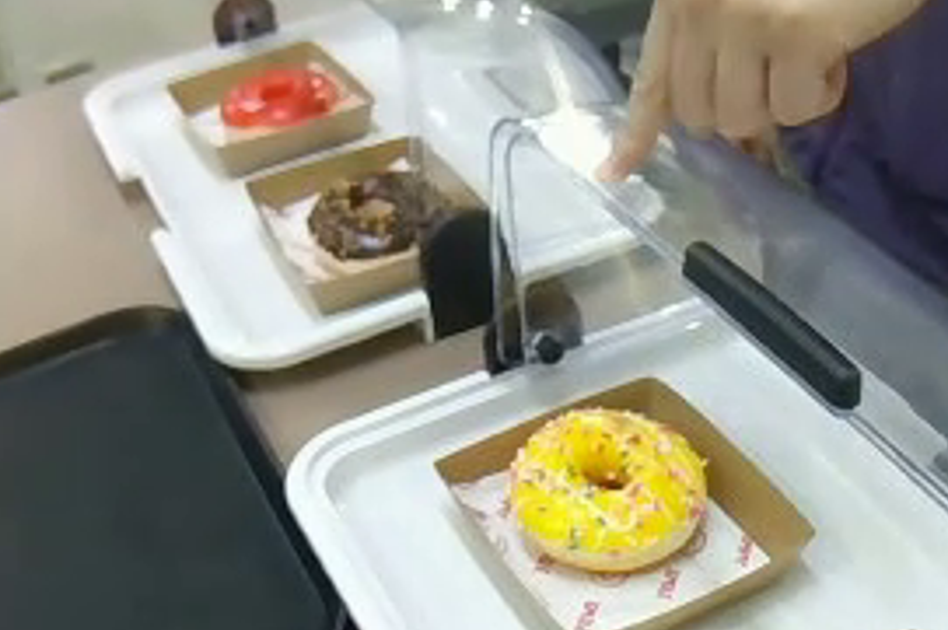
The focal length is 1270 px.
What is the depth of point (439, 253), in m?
0.712
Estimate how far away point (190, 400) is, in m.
0.702
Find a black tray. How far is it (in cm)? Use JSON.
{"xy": [64, 568], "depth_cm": 61.2}
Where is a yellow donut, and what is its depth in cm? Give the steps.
Position in the image: (610, 488)
Edges: (512, 491), (704, 491)
Apparent size = 704 − 512 = 192 px
Real size ≈ 9.0 cm
Depth = focal length × real size / apparent size = 1270 × 9.0 / 192 = 59.5 cm
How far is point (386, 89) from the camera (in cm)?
96.9
